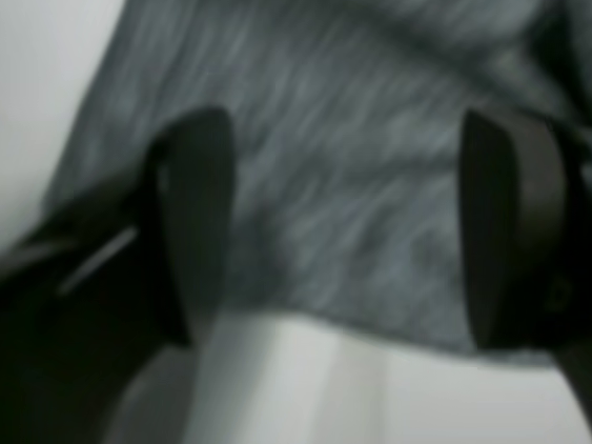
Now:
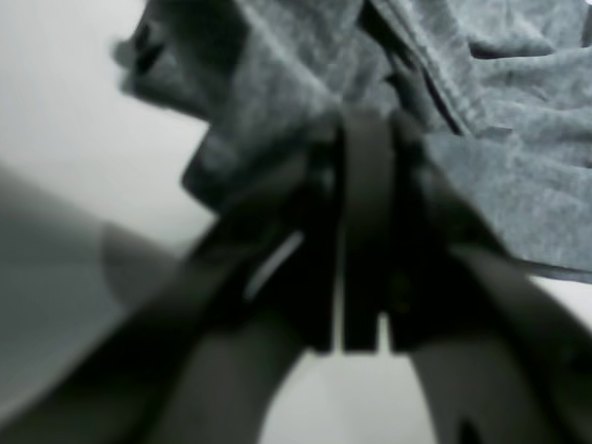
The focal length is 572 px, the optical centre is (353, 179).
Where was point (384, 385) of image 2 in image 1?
out of view
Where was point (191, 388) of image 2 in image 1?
on the gripper
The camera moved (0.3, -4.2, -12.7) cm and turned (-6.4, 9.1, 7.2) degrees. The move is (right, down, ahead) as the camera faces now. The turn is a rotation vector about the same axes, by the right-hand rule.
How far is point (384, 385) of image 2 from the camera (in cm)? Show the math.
In image 1: out of view, so can't triangulate
Estimated depth: about 32.4 cm
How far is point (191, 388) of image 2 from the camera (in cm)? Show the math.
In image 1: it moves with the camera, so can't triangulate
Estimated depth: about 6.2 cm
